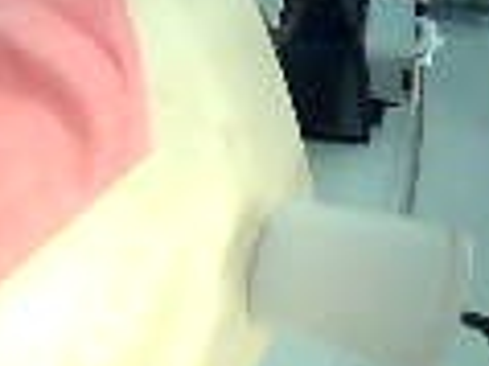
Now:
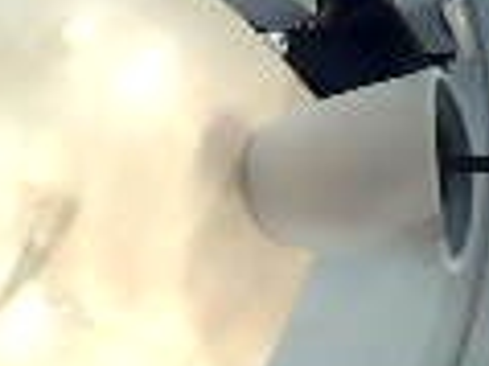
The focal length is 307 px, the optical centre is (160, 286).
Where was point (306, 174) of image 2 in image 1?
[330, 304]
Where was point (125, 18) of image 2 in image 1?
[187, 55]
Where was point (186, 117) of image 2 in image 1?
[221, 211]
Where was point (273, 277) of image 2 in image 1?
[246, 356]
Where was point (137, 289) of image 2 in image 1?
out of view
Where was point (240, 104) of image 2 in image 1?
[262, 188]
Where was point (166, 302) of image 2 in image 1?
out of view
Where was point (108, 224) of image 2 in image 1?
[132, 362]
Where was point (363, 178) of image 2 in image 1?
[386, 330]
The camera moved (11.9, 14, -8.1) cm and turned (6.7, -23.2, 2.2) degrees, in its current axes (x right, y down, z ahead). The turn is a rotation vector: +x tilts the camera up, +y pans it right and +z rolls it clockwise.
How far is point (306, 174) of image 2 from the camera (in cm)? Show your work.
In image 1: (330, 304)
Lens distortion: too large to triangulate
Depth ≈ 26.2 cm
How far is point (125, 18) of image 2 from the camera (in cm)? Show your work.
In image 1: (187, 55)
Lens distortion: too large to triangulate
Depth ≈ 25.1 cm
